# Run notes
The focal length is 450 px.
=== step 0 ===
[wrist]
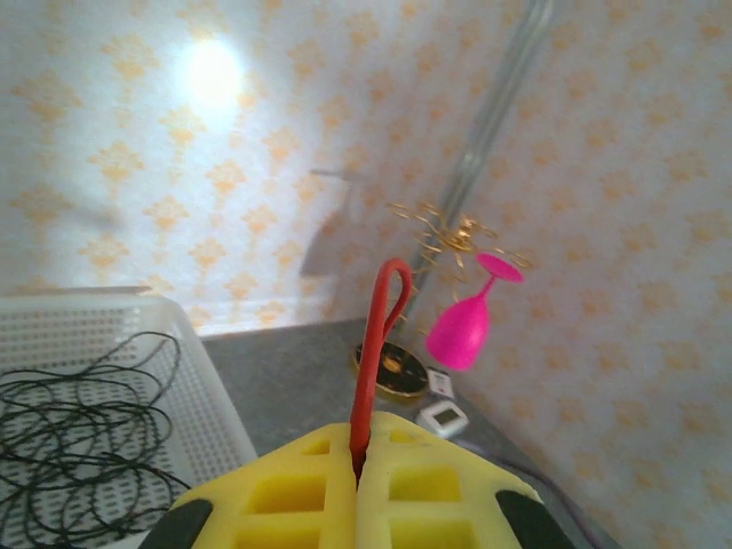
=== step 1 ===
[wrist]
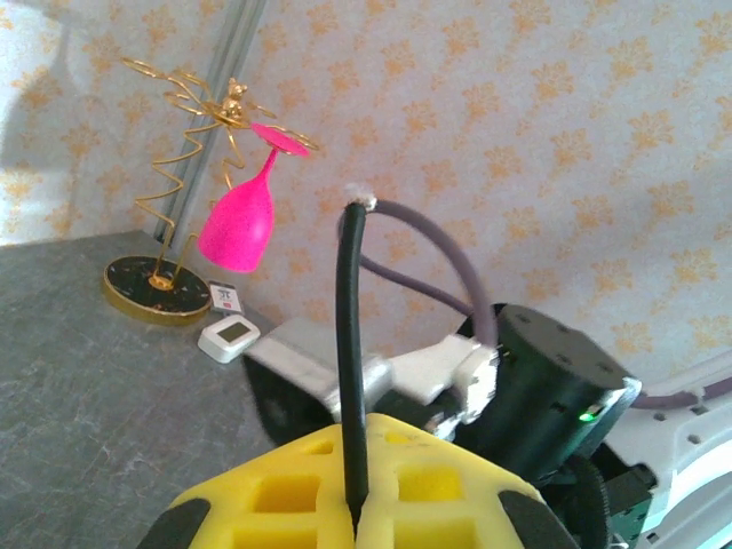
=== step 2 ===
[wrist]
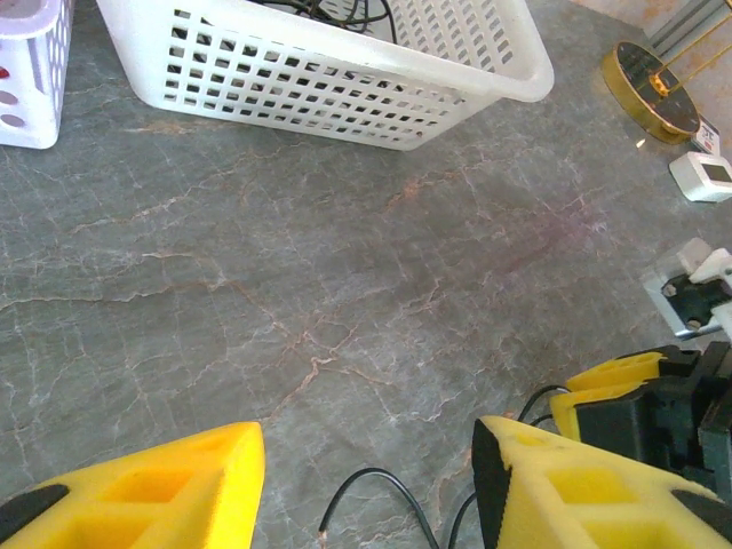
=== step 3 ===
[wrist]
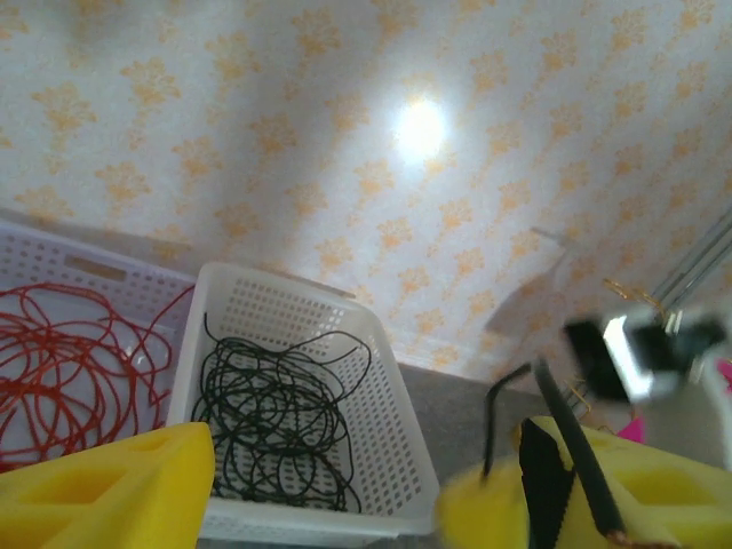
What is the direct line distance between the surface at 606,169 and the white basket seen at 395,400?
Roughly 47.7 centimetres

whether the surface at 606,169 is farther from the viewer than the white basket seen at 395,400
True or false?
True

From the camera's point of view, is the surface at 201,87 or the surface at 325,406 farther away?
The surface at 325,406

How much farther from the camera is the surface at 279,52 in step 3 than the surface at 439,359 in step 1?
36.1 centimetres

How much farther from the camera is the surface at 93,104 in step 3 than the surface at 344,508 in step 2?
26.9 centimetres

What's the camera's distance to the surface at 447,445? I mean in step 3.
Roughly 67.4 centimetres

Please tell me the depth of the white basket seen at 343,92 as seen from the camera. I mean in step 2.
Roughly 24.8 centimetres

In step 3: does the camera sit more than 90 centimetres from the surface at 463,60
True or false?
False

